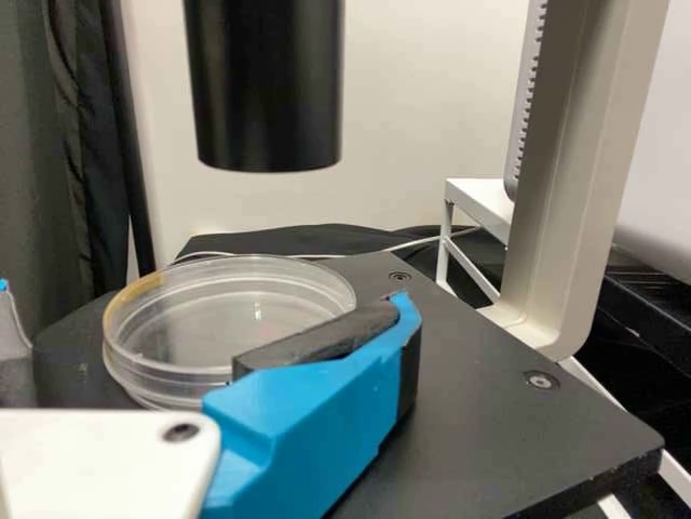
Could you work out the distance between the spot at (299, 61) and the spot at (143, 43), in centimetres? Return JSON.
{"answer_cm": 79.1}
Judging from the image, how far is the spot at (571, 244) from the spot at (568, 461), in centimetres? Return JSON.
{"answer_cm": 9.6}
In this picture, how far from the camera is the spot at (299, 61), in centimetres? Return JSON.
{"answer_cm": 12.0}
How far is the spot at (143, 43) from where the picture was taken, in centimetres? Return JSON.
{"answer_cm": 78.6}
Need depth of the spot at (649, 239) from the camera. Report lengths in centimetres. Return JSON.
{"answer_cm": 33.0}
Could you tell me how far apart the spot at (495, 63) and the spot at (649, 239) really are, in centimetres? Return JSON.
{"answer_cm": 63.1}
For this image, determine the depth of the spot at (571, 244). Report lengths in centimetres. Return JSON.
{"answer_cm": 20.1}
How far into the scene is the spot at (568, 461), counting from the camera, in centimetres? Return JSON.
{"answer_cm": 13.5}
